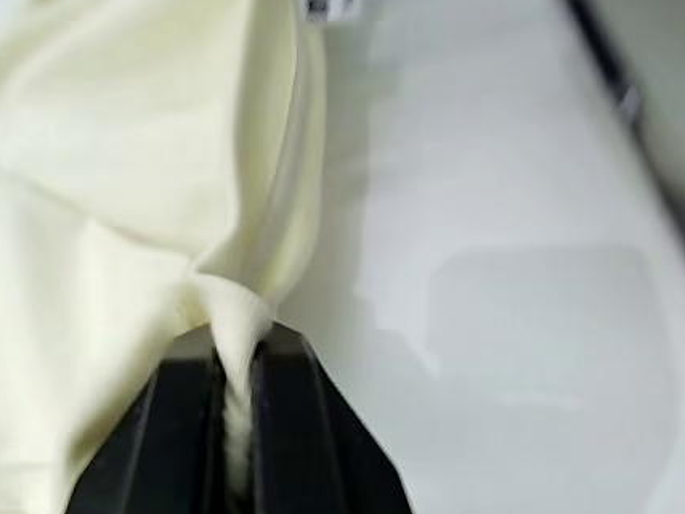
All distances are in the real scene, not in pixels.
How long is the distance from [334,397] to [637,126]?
0.429 feet

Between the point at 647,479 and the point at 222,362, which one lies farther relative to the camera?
the point at 647,479

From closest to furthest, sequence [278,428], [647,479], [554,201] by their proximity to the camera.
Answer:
[278,428], [647,479], [554,201]

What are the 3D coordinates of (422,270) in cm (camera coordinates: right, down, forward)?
(2.2, 0.4, 14.2)

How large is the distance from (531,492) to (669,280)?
0.201 feet

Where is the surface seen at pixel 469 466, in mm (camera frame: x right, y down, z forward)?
(30, 49, 113)

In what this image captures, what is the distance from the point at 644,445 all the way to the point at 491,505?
0.03 m

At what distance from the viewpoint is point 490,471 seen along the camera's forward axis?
0.11 m

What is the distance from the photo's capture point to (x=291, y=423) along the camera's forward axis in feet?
0.20

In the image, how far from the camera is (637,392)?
116 millimetres

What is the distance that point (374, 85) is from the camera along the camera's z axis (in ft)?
0.59

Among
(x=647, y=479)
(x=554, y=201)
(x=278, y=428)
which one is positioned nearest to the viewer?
(x=278, y=428)

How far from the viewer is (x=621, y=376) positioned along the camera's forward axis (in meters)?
0.12

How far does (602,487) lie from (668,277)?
5.4 cm

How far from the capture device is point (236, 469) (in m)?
0.06

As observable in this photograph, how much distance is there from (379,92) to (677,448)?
13.3cm

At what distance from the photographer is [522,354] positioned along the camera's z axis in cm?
12.6

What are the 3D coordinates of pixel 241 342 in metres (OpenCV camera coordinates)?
(-0.015, 0.013, 0.072)

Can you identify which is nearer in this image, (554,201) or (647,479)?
(647,479)

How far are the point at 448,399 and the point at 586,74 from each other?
0.11 m

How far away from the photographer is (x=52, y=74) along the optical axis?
7.20 inches

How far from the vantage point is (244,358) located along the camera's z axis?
7.1cm
